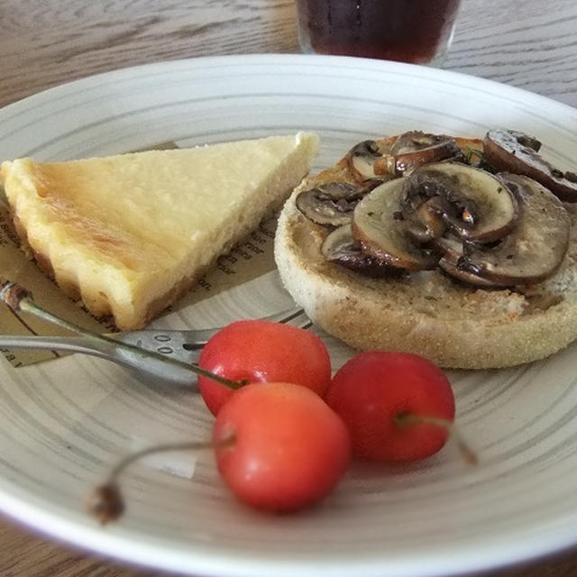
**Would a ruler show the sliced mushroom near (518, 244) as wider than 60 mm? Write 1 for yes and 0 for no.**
0

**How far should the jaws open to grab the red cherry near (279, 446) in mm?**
23 mm.

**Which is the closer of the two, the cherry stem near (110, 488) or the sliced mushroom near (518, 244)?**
The cherry stem.

